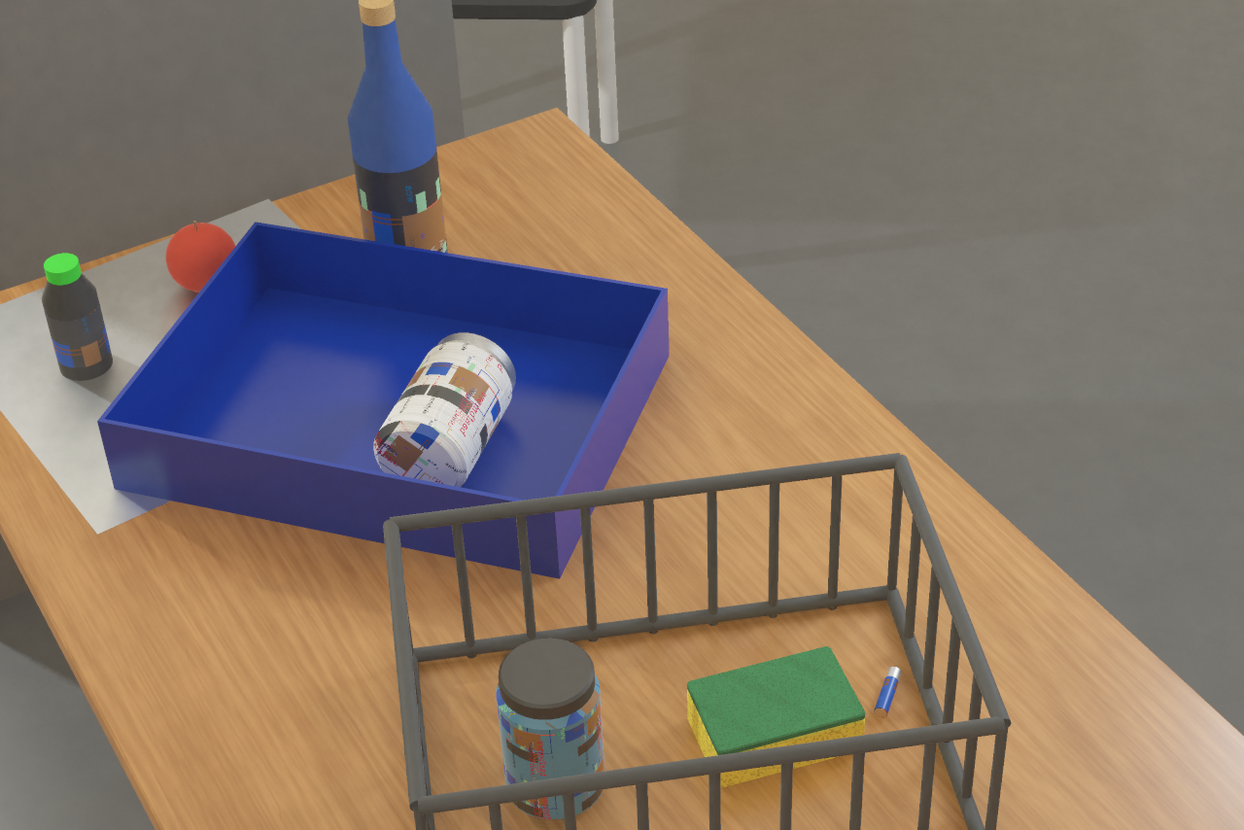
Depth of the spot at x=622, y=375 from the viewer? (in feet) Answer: 5.8 ft
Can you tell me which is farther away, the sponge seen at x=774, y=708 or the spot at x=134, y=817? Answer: the spot at x=134, y=817
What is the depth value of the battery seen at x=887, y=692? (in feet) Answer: 5.1 ft
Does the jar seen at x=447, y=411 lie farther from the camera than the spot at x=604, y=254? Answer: no
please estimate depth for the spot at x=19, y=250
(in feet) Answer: 7.6 ft
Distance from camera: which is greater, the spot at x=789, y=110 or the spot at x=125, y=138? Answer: the spot at x=789, y=110
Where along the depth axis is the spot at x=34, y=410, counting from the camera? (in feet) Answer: 6.2 ft
